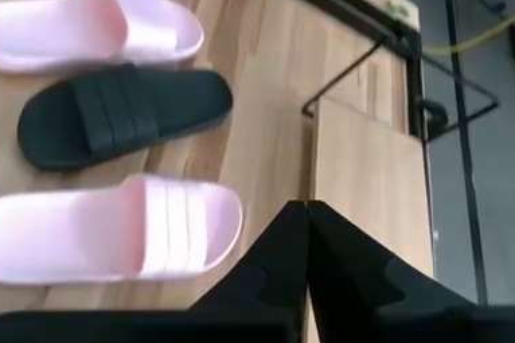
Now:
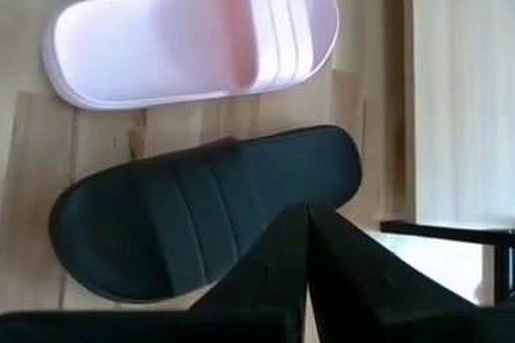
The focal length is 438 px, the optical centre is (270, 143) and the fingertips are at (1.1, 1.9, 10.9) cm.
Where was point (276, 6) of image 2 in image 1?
[173, 210]
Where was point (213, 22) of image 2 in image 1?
[121, 218]
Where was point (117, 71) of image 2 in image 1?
[27, 252]
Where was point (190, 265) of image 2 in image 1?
out of view
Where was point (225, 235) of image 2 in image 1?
out of view
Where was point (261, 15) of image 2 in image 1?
[155, 217]
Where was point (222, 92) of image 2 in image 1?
[117, 275]
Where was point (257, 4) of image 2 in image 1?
[152, 208]
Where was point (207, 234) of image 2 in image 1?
out of view
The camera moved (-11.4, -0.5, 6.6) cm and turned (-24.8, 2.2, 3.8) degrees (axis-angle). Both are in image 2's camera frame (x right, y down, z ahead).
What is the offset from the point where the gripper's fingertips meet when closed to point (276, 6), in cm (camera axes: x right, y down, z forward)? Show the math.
Same point in image 1: (173, 210)
Lens distortion: small
Corrected for the turn = (173, 210) rotated by (24.8, -2.2, -3.8) degrees = (151, 24)
Disparity in x = 151 - 276 = -125 px
Pixels from centre = 151 - 270 = -119 px
Depth = (focal length * move right - pixels from centre * move ahead) / disparity = (438 * (-11.4) - (-119) * 6.6) / (-125) = (-4993.2 - (-785.4)) / (-125) = -4207.8 / (-125) = 33.7 cm
Right of the camera = (x - centre x) * depth / focal length = (276 - 270) * 33.7 / 438 = 0.5 cm
Down from the camera = (y - centre y) * depth / focal length = (6 - 143) * 33.7 / 438 = -10.5 cm
From the fingertips = (right, down, depth) - fingertips = (0.5, -10.5, 33.7) - (1.1, 1.9, 10.9) = (-0.6, -12.4, 22.8) cm
Would the fingertips close on that exact spot? no
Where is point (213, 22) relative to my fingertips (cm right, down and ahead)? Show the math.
Same point in image 1: (121, 218)
Lens distortion: small
Corrected for the turn = (121, 218) rotated by (24.8, -2.2, -3.8) degrees = (98, 36)
Disparity in x = 98 - 213 = -115 px
Pixels from centre = 98 - 270 = -172 px
Depth = (focal length * move right - pixels from centre * move ahead) / disparity = (438 * (-11.4) - (-172) * 6.6) / (-115) = (-4993.2 - (-1135.2)) / (-115) = -3858 / (-115) = 33.5 cm
Right of the camera = (x - centre x) * depth / focal length = (213 - 270) * 33.5 / 438 = -4.4 cm
Down from the camera = (y - centre y) * depth / focal length = (22 - 143) * 33.5 / 438 = -9.3 cm
From the fingertips = (right, down, depth) - fingertips = (-4.4, -9.3, 33.5) - (1.1, 1.9, 10.9) = (-5.5, -11.2, 22.6) cm
Would the fingertips close on that exact spot? no
